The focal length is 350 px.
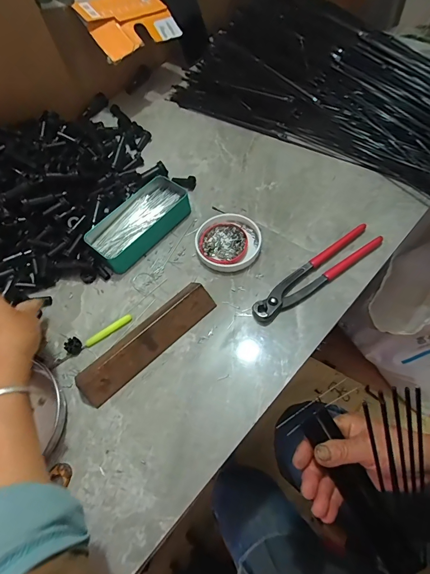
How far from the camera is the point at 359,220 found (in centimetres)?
50.1

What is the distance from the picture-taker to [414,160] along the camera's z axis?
52.8cm

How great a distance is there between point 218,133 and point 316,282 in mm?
349

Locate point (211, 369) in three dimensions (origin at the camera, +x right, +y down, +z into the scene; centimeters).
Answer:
(-0.4, 9.6, 40.3)

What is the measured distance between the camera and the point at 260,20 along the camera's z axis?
2.175 ft

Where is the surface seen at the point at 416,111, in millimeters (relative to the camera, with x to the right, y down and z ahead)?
(316, -274, 542)

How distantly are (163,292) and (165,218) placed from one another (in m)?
0.12

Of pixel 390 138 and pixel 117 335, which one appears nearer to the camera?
pixel 117 335

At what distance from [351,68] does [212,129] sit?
0.831ft

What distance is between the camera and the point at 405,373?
109.6cm

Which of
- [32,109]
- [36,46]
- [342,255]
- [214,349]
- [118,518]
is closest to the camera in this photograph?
[118,518]

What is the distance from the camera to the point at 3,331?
32.9cm

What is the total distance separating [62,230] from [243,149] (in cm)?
32.8

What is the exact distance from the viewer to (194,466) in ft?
1.16

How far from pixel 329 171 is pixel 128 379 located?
443 mm

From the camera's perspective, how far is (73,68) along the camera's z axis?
63.0 cm

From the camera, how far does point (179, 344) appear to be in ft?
1.39

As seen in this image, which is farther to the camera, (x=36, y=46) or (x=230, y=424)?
(x=36, y=46)

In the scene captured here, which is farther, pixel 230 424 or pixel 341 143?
pixel 341 143

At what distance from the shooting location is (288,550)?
0.49m

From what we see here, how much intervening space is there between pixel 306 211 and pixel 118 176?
12.12 inches

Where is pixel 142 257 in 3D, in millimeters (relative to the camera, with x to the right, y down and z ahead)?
(-105, -43, 497)

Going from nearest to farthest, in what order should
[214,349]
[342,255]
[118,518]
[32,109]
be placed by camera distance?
[118,518] < [214,349] < [342,255] < [32,109]
